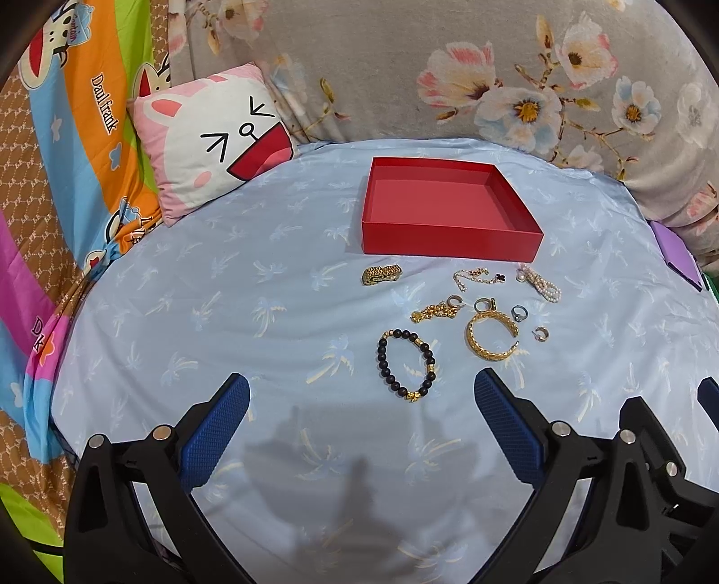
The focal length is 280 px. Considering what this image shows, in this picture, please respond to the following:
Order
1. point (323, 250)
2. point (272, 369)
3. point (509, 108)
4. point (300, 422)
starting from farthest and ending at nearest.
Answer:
point (509, 108), point (323, 250), point (272, 369), point (300, 422)

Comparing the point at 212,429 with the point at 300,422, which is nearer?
the point at 212,429

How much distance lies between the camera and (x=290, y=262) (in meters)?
0.36

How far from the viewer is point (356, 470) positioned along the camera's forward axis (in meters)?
0.18

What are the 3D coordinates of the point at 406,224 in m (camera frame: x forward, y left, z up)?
(0.320, -0.055, 0.080)

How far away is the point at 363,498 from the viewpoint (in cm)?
16.8

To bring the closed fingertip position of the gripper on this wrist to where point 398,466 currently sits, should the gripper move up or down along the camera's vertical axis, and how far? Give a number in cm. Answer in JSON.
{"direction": "down", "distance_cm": 10.3}

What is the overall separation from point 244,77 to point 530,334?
0.78m

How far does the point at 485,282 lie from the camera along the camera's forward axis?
0.31 meters

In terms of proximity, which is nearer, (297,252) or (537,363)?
(537,363)

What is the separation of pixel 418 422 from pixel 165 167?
2.045 ft

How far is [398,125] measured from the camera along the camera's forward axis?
1.951ft

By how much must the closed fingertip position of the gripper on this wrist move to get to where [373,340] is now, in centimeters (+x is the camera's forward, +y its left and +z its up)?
(13.8, -1.4, -1.3)

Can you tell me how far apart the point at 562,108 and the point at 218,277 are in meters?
0.78

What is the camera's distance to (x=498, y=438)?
0.08 meters

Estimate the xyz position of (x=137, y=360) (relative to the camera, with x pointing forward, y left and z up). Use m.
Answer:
(0.252, 0.274, -0.085)

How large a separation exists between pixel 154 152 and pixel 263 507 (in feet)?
2.11

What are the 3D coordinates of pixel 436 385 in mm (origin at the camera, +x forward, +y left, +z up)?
(231, -69, -84)

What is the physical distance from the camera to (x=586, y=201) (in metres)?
0.42

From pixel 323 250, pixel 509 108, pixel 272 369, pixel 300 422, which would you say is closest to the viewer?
pixel 300 422

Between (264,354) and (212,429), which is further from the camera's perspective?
(264,354)

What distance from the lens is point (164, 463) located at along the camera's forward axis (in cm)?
4.9

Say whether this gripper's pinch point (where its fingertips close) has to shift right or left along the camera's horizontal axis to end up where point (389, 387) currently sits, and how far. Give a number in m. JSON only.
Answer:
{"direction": "right", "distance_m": 0.026}

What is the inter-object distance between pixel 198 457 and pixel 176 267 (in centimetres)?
40.3

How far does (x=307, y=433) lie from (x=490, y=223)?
0.40 metres

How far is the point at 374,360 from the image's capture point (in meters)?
0.25

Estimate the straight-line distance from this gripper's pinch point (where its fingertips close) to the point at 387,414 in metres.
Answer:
0.11
